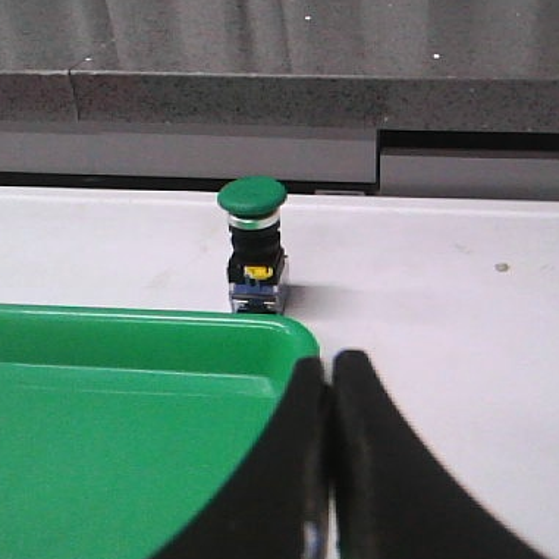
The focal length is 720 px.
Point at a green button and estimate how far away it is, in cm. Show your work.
Location: (248, 198)
Edge pixels: (217, 197), (285, 197)
Apparent size = 285 − 217 = 68 px
Actual size ≈ 3.7 cm
Distance = focal length × actual size / apparent size = 720 × 3.7 / 68 = 39.2 cm
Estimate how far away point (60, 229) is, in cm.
52.1
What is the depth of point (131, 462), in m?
0.329
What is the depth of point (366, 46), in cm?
56.2
